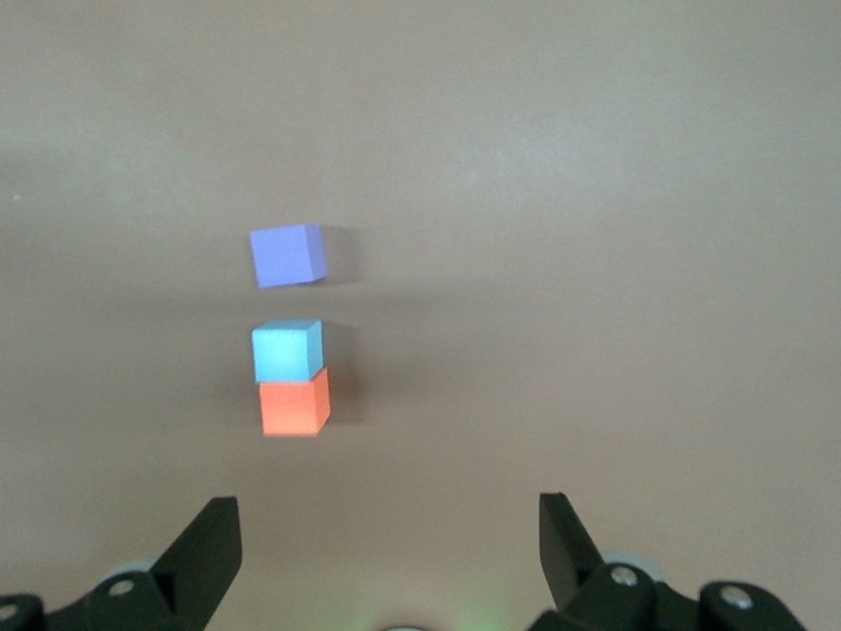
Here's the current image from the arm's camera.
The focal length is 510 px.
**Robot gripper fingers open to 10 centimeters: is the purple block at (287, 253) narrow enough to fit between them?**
yes

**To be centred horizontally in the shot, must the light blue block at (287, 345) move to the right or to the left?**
right

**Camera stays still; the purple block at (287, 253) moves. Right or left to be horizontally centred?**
right

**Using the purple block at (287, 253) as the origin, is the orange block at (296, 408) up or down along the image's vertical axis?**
down

